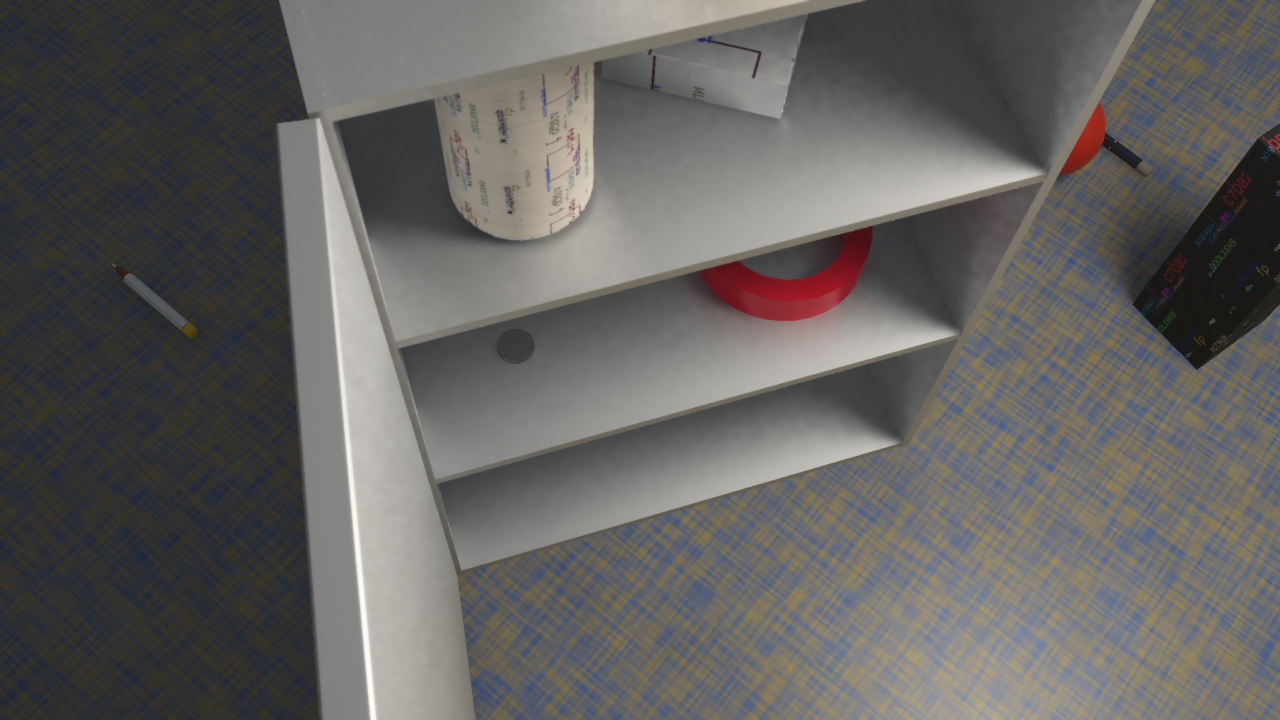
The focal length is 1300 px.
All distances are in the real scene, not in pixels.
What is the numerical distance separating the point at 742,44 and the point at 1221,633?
0.527 metres

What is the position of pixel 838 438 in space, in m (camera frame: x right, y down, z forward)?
(0.137, 0.054, 0.898)

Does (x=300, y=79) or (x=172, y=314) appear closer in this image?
(x=300, y=79)

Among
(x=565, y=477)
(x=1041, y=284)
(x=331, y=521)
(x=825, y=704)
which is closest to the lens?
(x=331, y=521)

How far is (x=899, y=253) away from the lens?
0.778 metres

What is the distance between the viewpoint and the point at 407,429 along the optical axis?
59.7cm

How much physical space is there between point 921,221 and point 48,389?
602mm

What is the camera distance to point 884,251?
0.779 m

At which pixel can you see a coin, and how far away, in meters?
[515, 346], 0.739 meters

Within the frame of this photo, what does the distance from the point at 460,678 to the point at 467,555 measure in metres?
0.144

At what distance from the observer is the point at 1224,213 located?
835 mm

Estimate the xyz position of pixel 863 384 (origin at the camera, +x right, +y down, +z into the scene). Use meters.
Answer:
(0.158, 0.017, 0.917)

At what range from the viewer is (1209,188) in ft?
3.322

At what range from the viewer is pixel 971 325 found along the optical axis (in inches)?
29.44

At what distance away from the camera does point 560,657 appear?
82.9 centimetres

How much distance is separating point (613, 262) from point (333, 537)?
0.257 m

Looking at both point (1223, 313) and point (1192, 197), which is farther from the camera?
point (1192, 197)

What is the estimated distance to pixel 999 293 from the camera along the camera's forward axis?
96.3cm
